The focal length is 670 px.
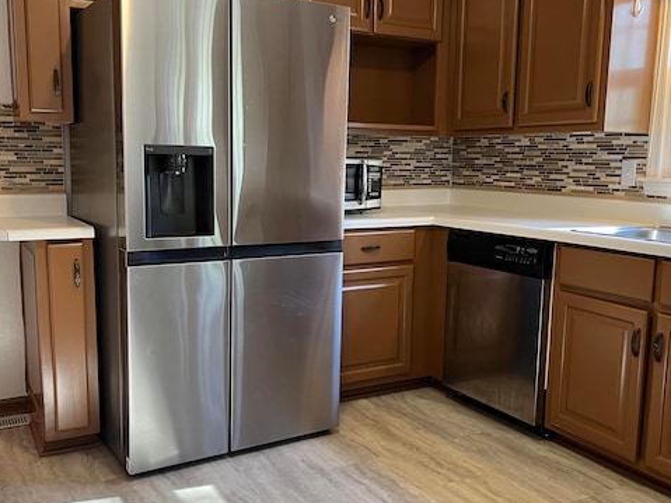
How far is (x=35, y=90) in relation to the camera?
254cm

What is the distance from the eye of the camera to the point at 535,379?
8.97 feet

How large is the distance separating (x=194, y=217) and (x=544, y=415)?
160cm

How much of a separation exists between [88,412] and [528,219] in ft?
6.68

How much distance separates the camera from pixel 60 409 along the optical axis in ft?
8.08

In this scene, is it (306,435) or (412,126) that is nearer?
(306,435)

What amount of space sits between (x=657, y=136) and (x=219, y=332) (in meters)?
2.05

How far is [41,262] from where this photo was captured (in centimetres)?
238

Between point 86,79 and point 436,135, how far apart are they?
1827 millimetres

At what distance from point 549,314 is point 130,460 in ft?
5.46

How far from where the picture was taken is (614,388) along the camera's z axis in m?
2.44

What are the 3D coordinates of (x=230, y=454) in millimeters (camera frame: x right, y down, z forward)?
(-403, 778, 2560)

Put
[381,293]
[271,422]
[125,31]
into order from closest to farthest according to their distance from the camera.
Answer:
1. [125,31]
2. [271,422]
3. [381,293]

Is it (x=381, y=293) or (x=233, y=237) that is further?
(x=381, y=293)

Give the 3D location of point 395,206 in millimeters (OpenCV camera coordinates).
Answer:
(332, -247, 3747)

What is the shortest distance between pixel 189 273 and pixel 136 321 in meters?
0.24

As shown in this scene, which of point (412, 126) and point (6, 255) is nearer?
point (6, 255)

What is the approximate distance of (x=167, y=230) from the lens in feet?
7.63

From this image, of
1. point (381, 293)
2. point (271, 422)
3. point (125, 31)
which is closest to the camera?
point (125, 31)

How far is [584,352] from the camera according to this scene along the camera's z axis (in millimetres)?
2547

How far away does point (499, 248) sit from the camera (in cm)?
283

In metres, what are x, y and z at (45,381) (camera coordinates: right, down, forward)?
(-1.06, 0.48, 2.43)

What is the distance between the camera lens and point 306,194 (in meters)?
2.57
